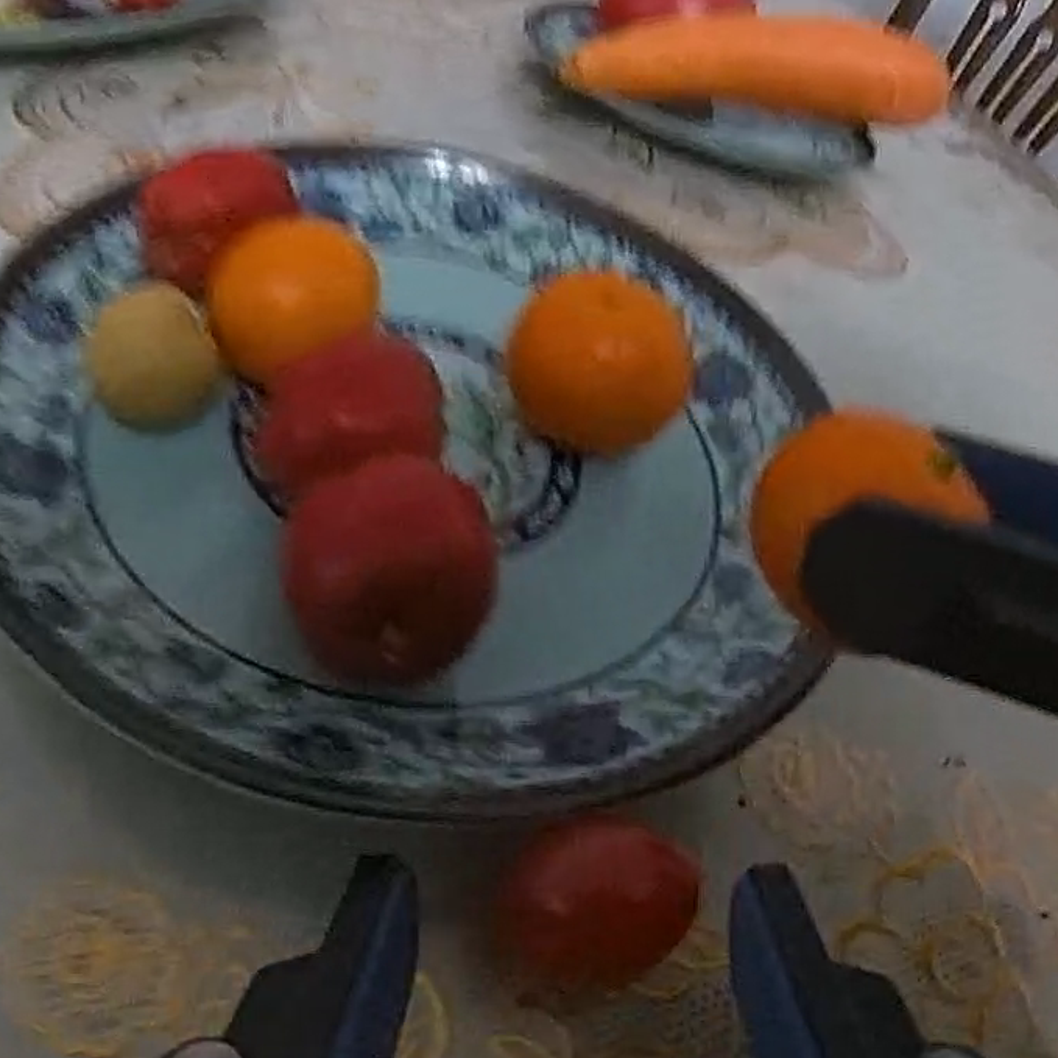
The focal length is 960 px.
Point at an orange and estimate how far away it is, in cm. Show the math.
Position in the image: (602, 352)
Opposite edges: (507, 363), (691, 363)
Span in the image = 691 - 507 = 184 px
Physical span ≈ 3.4 cm
Depth = focal length · physical span / span in the image = 960 · 3.4 / 184 = 17.7 cm
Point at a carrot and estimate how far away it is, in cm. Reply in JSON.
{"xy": [853, 72], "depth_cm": 29.8}
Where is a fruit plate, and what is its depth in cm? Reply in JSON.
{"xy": [636, 648], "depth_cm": 16.1}
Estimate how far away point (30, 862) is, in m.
0.115
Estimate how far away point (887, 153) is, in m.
0.383
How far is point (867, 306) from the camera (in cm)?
27.7
